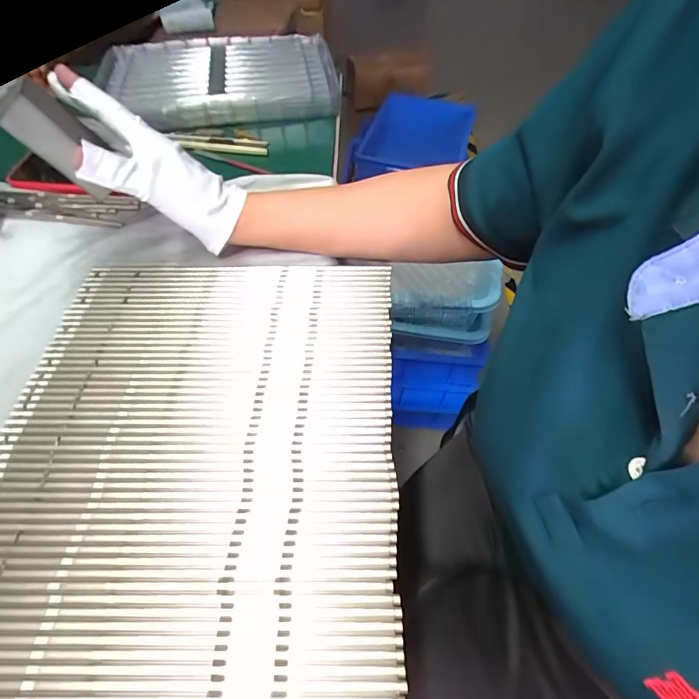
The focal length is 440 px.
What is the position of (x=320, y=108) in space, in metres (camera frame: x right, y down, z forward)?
(-0.033, -0.279, 0.505)

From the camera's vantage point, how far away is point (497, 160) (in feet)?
1.009

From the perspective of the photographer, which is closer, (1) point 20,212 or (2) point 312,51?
(1) point 20,212

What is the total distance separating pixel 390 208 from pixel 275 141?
0.250m

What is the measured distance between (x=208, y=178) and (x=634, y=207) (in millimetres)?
286

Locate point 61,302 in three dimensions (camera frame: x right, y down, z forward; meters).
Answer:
(-0.230, -0.038, 0.348)

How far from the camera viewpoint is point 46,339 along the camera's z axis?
32.6 cm

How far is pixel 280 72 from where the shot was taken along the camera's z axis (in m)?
0.522

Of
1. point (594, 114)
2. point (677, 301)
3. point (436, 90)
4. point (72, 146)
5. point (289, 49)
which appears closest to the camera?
point (677, 301)

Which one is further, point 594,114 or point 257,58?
point 257,58

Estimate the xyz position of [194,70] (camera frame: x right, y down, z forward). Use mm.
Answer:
(-184, -331, 516)

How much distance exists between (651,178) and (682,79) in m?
0.041

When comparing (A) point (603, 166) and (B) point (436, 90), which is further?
(B) point (436, 90)

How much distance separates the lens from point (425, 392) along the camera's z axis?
943mm

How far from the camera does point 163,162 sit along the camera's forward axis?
30.1 cm

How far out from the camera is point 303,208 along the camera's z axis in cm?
33.8

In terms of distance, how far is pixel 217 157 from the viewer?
0.469 m

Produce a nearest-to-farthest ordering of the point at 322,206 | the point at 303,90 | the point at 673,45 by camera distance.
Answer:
the point at 673,45 → the point at 322,206 → the point at 303,90

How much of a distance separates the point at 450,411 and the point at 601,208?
2.689ft

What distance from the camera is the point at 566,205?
22.0cm

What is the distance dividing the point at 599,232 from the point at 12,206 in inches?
18.92

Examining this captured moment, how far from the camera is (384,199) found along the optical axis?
35.4 cm

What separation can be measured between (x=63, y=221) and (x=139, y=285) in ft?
0.392
